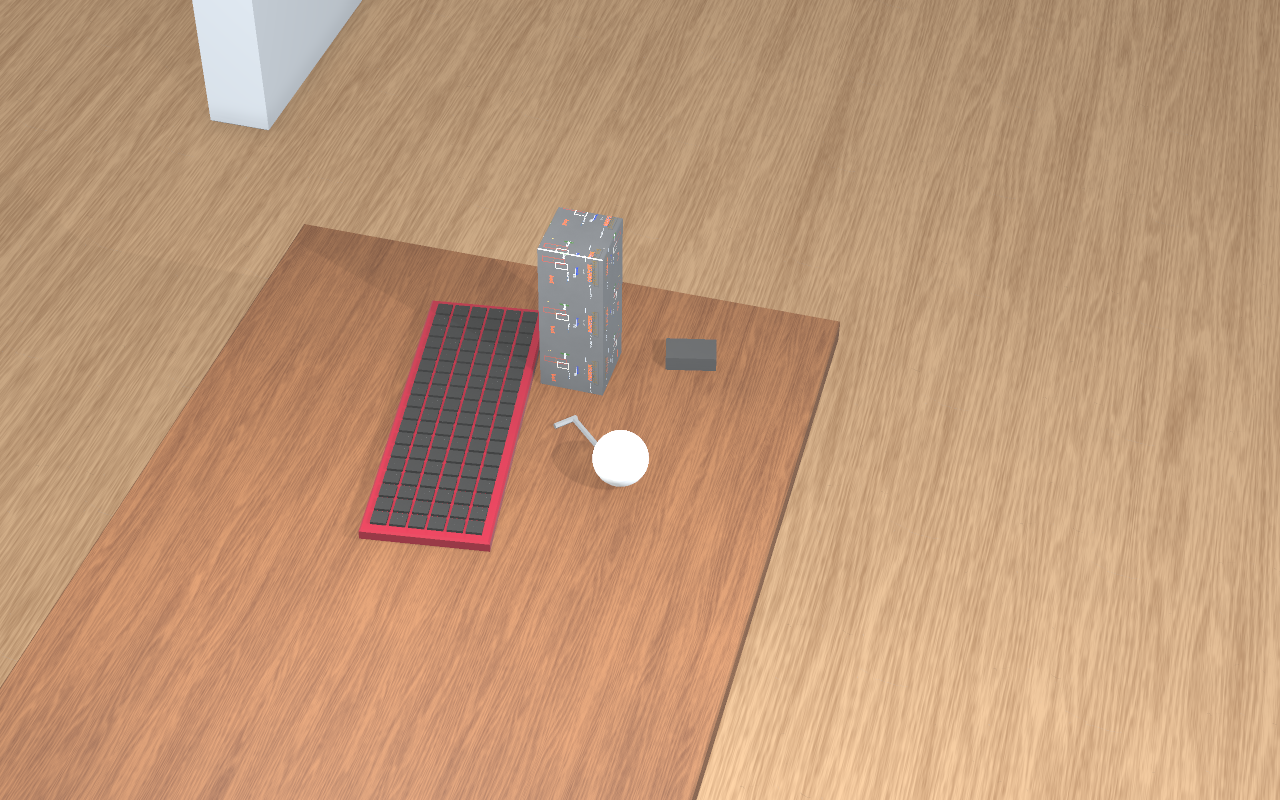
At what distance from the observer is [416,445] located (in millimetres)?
2056

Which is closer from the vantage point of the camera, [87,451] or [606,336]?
[606,336]

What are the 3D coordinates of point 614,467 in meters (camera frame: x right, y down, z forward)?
(-0.025, 0.067, 2.002)

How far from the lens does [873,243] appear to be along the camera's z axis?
3.347 meters

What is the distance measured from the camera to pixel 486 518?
6.507 ft

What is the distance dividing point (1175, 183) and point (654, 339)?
62.80 inches

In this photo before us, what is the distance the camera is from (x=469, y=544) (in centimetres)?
196.3

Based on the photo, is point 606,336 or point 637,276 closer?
point 606,336

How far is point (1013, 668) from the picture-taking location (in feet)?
8.765

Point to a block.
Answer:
(691,354)

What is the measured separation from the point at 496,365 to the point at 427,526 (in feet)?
0.809

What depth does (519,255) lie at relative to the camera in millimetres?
3310

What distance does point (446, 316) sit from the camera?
2207mm

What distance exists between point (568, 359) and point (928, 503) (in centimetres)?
94.0

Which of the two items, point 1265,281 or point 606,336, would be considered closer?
point 606,336

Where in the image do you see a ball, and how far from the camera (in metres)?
(620, 458), 2.000 metres

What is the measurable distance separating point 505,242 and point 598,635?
1.533m

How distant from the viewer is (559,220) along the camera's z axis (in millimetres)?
2065

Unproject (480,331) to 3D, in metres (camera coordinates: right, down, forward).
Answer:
(-0.173, -0.074, 2.191)
